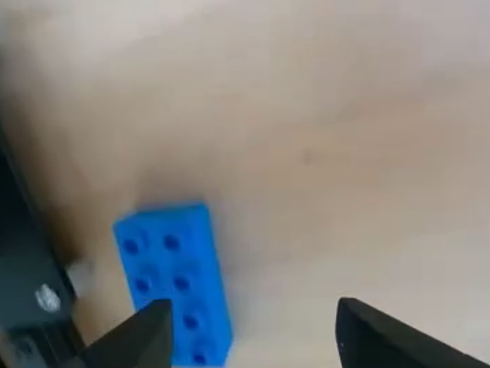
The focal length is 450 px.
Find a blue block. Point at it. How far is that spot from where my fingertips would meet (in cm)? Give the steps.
Where the fingertips would meet: at (248, 320), depth ≈ 11.0 cm
Blue block: at (173, 282), depth ≈ 17.3 cm
Ahead = object depth − fingertip depth = 17.3 − 11.0 = 6.3 cm
Right of the fingertips ≈ -2.3 cm
Down from the fingertips ≈ -0.4 cm
Total distance = √(ahead² + right² + down²) = √(6.3² + (-2.3)² + (-0.4)²) = 6.7 cm
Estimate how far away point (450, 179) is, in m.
0.144
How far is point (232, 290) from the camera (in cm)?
18.9
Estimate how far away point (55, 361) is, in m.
0.205
